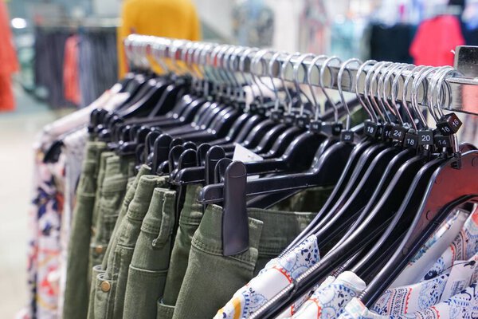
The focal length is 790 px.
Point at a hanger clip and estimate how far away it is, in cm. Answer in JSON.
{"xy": [235, 210], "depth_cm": 62.2}
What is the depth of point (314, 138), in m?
0.715
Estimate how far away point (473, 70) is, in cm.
61.3
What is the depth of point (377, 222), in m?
0.625
